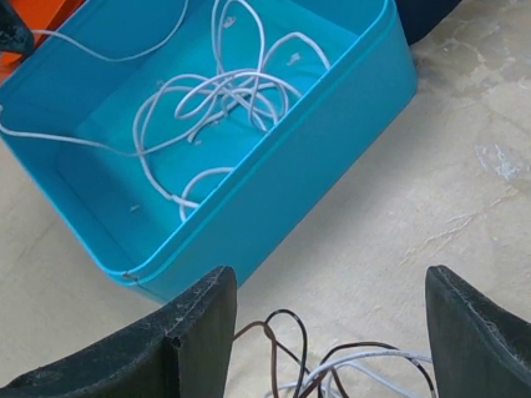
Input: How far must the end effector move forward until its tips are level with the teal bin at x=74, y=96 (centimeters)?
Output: 20.0
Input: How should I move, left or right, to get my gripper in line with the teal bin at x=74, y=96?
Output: left
